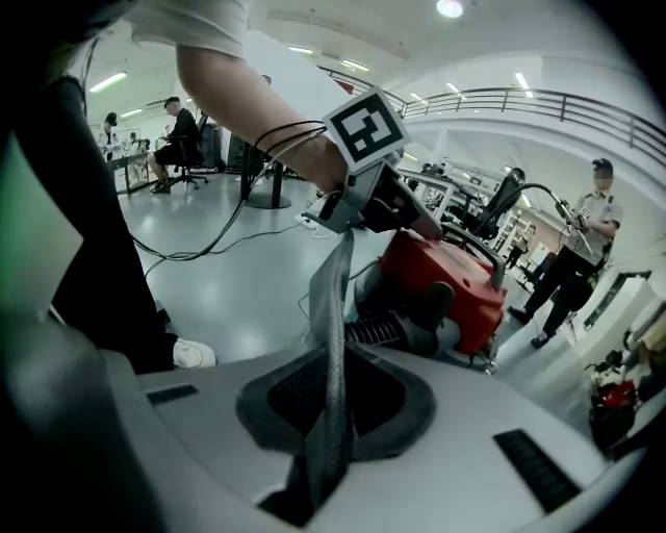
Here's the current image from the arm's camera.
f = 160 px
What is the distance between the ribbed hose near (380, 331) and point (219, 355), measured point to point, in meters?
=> Around 0.537 meters.
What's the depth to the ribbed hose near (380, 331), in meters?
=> Depth: 0.138 meters.
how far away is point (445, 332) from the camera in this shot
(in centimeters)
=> Maybe 14.3 centimeters.
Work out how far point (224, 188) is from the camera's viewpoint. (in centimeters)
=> Roughly 168.3 centimeters.
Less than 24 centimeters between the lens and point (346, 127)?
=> Yes.
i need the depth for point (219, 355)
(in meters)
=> It's 0.385 meters away.
